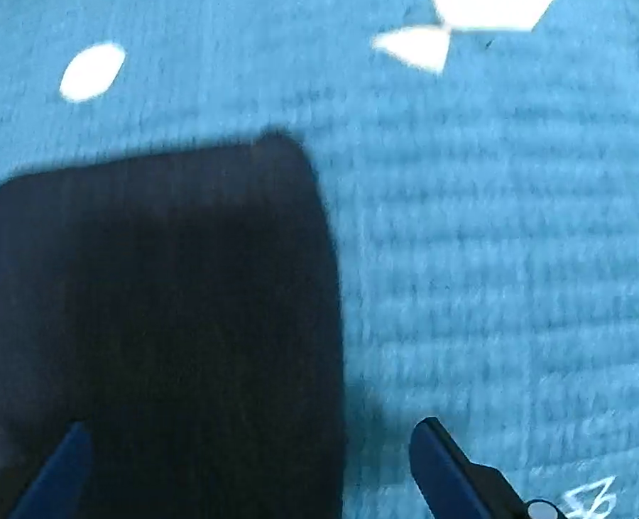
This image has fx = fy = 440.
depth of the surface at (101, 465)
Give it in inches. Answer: The depth is 5.4 in.
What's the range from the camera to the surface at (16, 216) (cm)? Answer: Roughly 16.9 cm.
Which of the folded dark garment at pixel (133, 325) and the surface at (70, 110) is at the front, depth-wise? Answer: The folded dark garment at pixel (133, 325), I think.
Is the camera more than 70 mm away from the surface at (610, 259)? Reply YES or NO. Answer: YES.
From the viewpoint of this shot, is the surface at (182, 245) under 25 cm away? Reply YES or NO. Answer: YES.
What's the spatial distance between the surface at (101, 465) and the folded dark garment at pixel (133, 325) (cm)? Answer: 5.7 cm or so.
